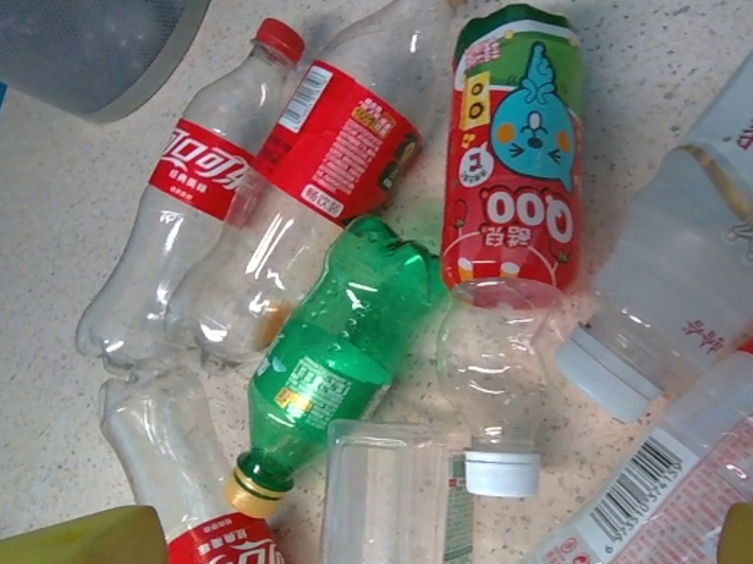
Which is it in the photo: is the red cap @ <274, 33> to the left or to the right of the white bottle @ <749, 206>?
left
In the image, does the gripper appear to the left of the green bottle @ <332, 362>? Return a boolean.
false
From what you can see on screen, is the red cap @ <274, 33> up or down from the white bottle @ <749, 206>?
up
If the gripper picked up the white bottle @ <749, 206>, would it bring it closer to the camera or farther from the camera to place it at the green bottle @ <332, 362>?
farther
